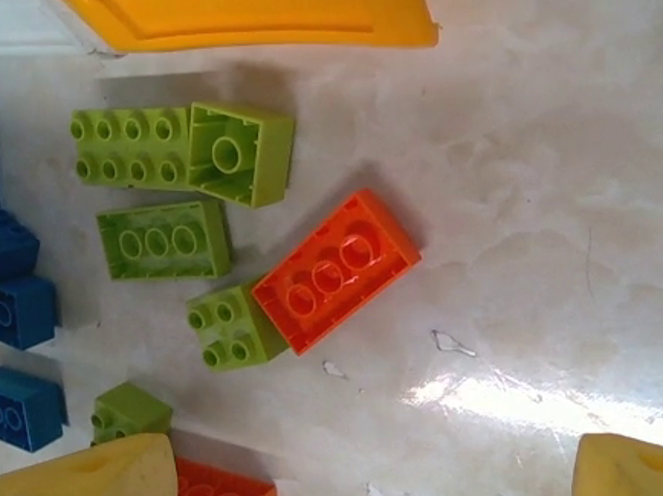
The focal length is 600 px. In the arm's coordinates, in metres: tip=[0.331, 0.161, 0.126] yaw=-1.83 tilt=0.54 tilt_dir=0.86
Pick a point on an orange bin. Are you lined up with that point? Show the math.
Orange bin: at (265, 2)
Going straight down, the gripper lands at: (545, 276)
Gap right in the picture ≈ -0.074 m
Gap up in the picture ≈ 0.083 m
Picture right, in the arm's axes = (cos(yaw), sin(yaw)) = (cos(-1.83), sin(-1.83)) = (-0.256, -0.967)
Picture up, in the arm's axes = (-sin(yaw), cos(yaw)) = (0.967, -0.256)
Move = gap right × picture right + gap up × picture up = -0.074 × (-0.256, -0.967) + 0.083 × (0.967, -0.256) = (0.099, 0.050) m
Target = tip + move = (0.331, 0.161) + (0.099, 0.050) = (0.430, 0.211) m
Length of the move = √(0.099² + 0.050²) = 0.111 m
Lined up (within 0.02 m)? 0.111 ≥ 0.02, so no
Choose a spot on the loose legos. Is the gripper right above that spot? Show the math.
Loose legos: at (162, 238)
Going straight down, the gripper lands at: (545, 276)
Gap right in the picture ≈ -0.159 m
Gap up in the picture ≈ -0.003 m
Picture right, in the arm's axes = (cos(yaw), sin(yaw)) = (cos(-1.83), sin(-1.83)) = (-0.256, -0.967)
Picture up, in the arm's axes = (-sin(yaw), cos(yaw)) = (0.967, -0.256)
Move = gap right × picture right + gap up × picture up = -0.159 × (-0.256, -0.967) + (-0.003) × (0.967, -0.256) = (0.038, 0.155) m
Target = tip + move = (0.331, 0.161) + (0.038, 0.155) = (0.369, 0.316) m
Length of the move = √(0.038² + 0.155²) = 0.160 m
Lined up (within 0.02 m)? 0.160 ≥ 0.02, so no
